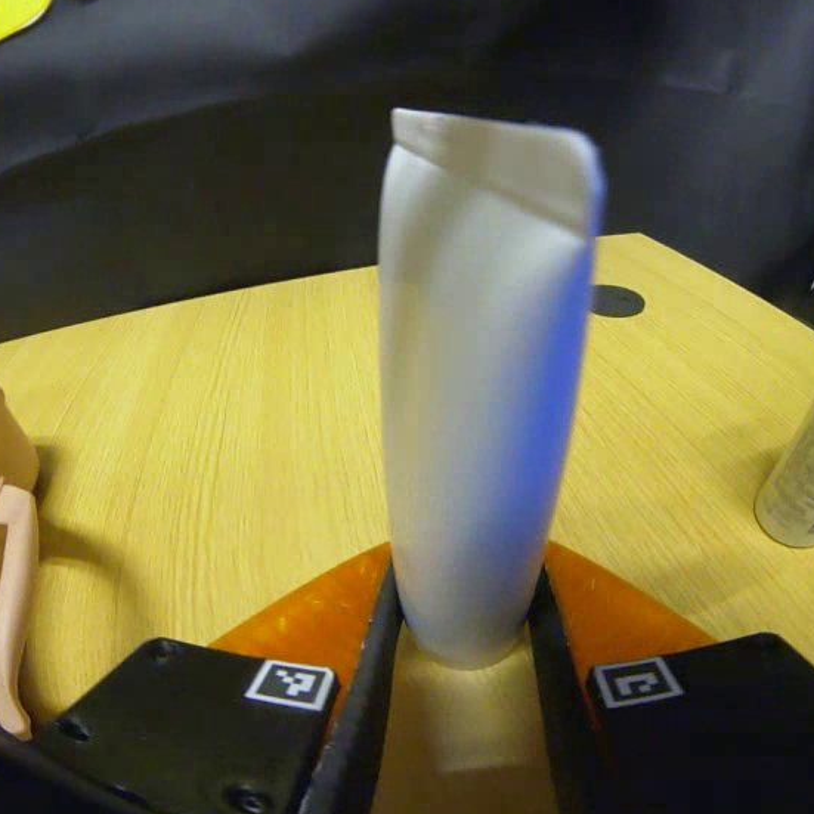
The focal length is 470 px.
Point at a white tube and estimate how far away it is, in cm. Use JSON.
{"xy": [494, 185], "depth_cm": 5.8}
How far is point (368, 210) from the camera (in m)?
0.35
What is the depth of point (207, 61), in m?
0.23
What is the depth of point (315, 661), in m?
0.07
